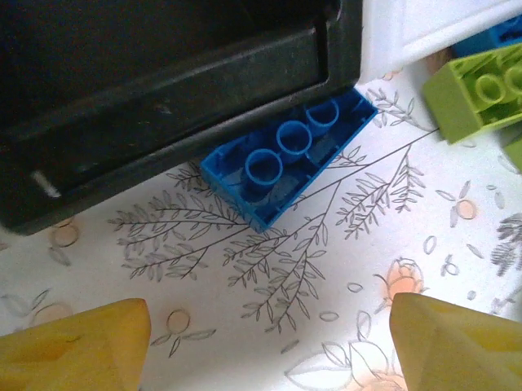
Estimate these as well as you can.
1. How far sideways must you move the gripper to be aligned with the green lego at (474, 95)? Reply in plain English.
87 mm to the right, approximately.
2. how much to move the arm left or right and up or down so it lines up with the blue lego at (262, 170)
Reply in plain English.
3 mm to the left and 29 mm up to line up with the blue lego at (262, 170).
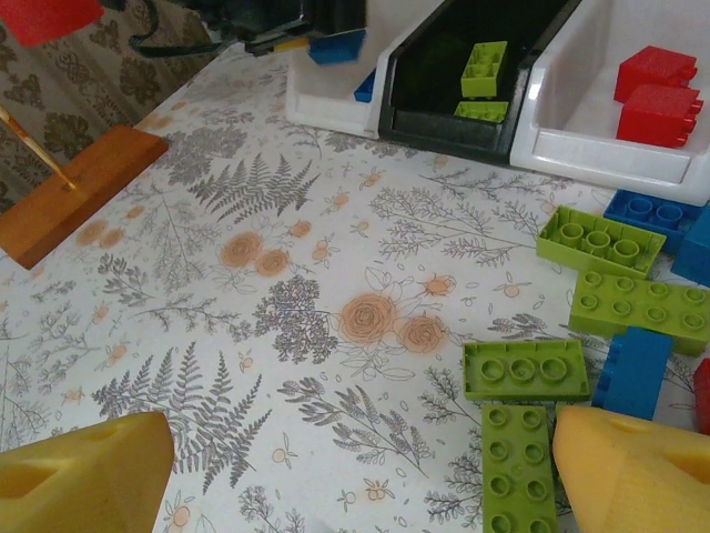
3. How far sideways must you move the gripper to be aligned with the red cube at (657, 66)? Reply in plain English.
223 mm to the right, approximately.
